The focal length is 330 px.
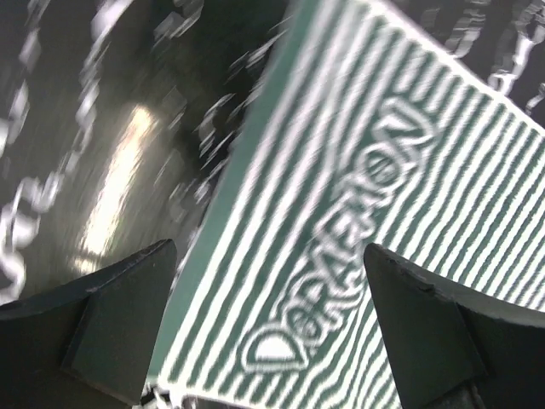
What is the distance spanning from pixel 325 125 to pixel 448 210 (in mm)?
141

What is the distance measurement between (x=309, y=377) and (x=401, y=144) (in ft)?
0.755

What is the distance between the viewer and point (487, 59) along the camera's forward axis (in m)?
0.264

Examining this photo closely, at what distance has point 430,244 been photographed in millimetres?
303

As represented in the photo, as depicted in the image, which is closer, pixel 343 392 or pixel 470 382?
pixel 470 382

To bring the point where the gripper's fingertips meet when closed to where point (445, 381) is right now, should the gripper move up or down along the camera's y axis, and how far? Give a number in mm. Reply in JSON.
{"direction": "down", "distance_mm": 23}

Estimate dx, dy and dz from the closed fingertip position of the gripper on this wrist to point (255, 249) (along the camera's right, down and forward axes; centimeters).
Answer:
(-1.2, 1.4, 11.8)

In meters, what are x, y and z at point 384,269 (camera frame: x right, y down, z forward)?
(0.041, 0.023, 0.123)

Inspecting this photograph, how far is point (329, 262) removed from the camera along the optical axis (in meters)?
0.286

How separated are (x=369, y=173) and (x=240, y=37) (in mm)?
141

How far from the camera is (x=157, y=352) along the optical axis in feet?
0.905

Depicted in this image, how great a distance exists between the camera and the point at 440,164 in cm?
28.2

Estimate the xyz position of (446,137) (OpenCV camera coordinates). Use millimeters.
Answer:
(145, -59, 276)

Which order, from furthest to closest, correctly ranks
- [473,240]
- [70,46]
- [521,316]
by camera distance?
[473,240]
[70,46]
[521,316]

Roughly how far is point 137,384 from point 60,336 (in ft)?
0.166

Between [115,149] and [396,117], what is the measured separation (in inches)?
8.31

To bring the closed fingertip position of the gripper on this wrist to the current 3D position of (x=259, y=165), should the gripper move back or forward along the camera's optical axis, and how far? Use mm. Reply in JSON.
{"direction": "forward", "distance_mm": 100}

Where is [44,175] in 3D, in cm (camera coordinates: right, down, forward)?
(-15.4, -2.2, 22.1)

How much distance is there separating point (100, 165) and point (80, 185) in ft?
0.065

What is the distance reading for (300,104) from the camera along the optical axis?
24.3 centimetres

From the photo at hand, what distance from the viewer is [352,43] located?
23.9 centimetres

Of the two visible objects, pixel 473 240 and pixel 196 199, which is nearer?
pixel 196 199

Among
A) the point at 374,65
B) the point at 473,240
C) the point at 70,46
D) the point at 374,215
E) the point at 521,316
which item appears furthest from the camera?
the point at 473,240

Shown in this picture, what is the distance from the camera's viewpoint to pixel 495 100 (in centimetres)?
27.6

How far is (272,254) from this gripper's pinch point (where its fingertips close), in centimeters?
12.4

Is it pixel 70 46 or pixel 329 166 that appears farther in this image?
pixel 329 166

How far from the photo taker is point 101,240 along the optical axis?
0.790ft
